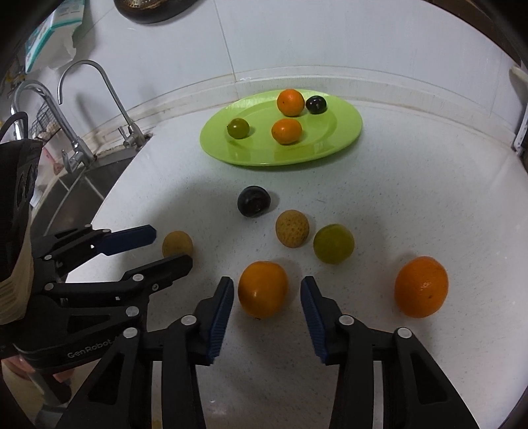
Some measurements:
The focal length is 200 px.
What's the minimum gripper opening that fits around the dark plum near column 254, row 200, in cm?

Something like 2.8 cm.

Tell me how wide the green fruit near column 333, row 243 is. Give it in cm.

The green fruit near column 333, row 243: about 2.9 cm.

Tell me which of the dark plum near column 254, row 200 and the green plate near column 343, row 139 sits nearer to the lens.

The closer one is the dark plum.

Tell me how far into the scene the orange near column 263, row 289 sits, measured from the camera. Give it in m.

Close to 0.113 m.

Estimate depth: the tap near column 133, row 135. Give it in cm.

It's 32.7 cm away.

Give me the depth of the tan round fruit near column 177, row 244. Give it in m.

Estimated at 0.149 m.

